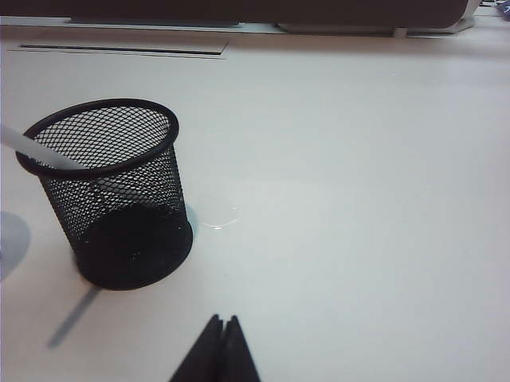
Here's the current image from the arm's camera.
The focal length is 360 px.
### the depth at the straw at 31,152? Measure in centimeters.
It's roughly 16.8 cm from the lens.

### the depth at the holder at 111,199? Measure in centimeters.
It's roughly 20.8 cm from the lens.

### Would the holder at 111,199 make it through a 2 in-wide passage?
no

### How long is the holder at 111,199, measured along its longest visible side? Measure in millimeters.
My estimate is 130 mm.

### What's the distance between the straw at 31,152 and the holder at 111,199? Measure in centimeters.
They're about 5.0 cm apart.

